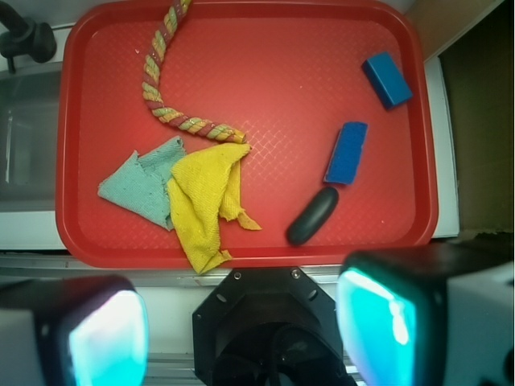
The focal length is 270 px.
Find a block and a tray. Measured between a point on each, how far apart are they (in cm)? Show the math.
Block: at (387, 80), depth: about 28.4 cm
Tray: at (64, 120), depth: about 27.9 cm
Offset in the image plane: about 35.9 cm
Depth offset = 28.4 - 27.9 = 0.5 cm
Total distance = sqrt(offset in the image plane^2 + depth offset^2) = sqrt(35.9^2 + 0.5^2) = 35.9 cm
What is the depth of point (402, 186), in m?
0.294
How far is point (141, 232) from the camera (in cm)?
28.5
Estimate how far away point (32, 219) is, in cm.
28.8
